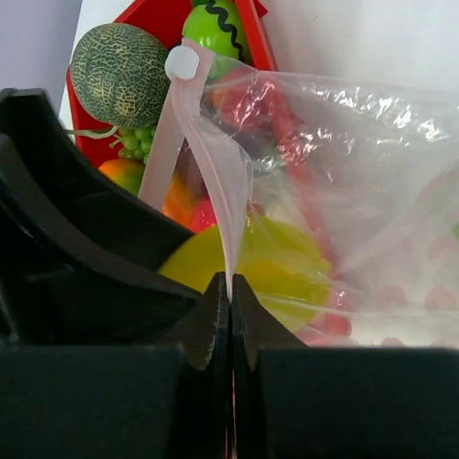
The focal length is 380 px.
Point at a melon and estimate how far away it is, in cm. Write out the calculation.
Location: (117, 69)
Edge pixels: (105, 122), (134, 25)
Apparent size = sqrt((134 - 105)^2 + (122 - 25)^2) = 101 px
Actual size ≈ 10.7 cm
Depth = focal length * actual size / apparent size = 380 * 10.7 / 101 = 40.3 cm
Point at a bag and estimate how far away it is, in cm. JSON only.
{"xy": [378, 193], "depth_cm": 33.7}
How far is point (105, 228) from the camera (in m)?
0.19
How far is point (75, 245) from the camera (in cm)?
10.9
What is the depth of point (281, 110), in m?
0.36
